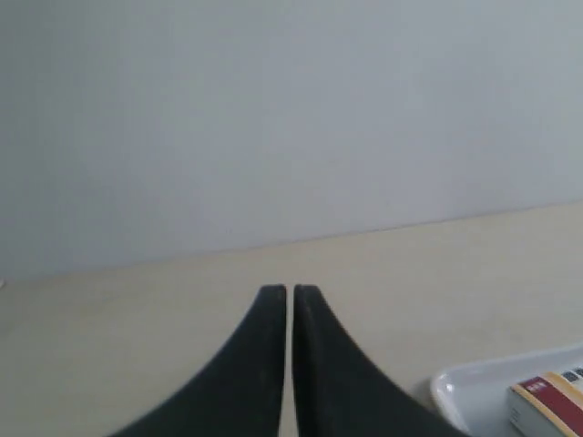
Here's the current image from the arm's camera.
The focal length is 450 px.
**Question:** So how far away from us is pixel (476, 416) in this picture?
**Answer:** Approx. 36.6 centimetres.

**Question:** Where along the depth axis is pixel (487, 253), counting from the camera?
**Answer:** Approx. 62.7 centimetres.

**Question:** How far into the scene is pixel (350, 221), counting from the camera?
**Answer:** Approx. 70.4 centimetres.

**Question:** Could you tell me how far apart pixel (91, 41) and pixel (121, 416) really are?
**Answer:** Approx. 43.1 centimetres.

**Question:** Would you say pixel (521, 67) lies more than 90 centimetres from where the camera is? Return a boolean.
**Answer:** False

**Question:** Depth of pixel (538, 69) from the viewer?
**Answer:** Approx. 65.1 centimetres.

